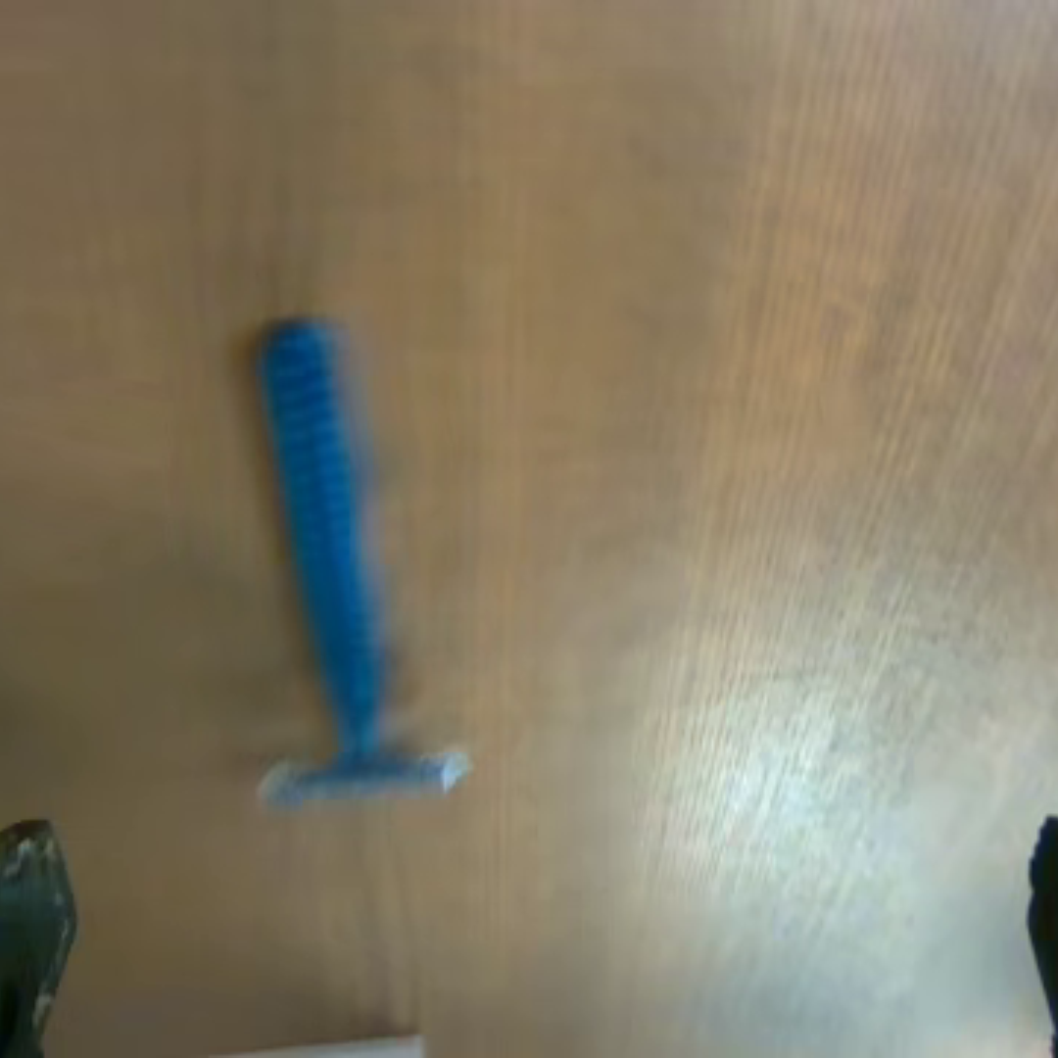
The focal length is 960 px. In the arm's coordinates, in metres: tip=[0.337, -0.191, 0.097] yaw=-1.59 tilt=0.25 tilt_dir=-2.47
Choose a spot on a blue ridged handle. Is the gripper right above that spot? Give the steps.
Blue ridged handle: at (312, 424)
Spot straight below the gripper: (443, 386)
Gap right in the picture ≈ -0.025 m
Gap up in the picture ≈ -0.004 m
Picture right, in the arm's axes = (cos(yaw), sin(yaw)) = (cos(-1.59), sin(-1.59)) = (-0.019, -1.000)
Picture up, in the arm's axes = (-sin(yaw), cos(yaw)) = (1.000, -0.019)
Move = gap right · picture right + gap up · picture up = -0.025 · (-0.019, -1.000) + (-0.004) · (1.000, -0.019) = (-0.004, 0.025) m
New position = tip + move = (0.337, -0.191) + (-0.004, 0.025) = (0.333, -0.166) m
Distance to move = √((-0.004)² + 0.025²) = 0.025 m
Lined up (within 0.02 m)? 0.025 ≥ 0.02, so no
